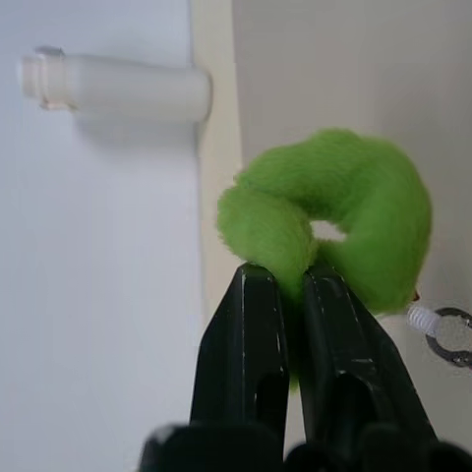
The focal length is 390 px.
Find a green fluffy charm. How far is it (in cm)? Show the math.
Position in the image: (341, 177)
Endpoints: (219, 207), (430, 228)
Span in the image = sqrt((430 - 219)^2 + (228 - 207)^2) = 212 px
Real span: about 5.2 cm
Depth = focal length * real span / span in the image = 390 * 5.2 / 212 = 9.6 cm
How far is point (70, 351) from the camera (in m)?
0.551
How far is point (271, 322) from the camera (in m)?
0.067
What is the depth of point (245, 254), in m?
0.088
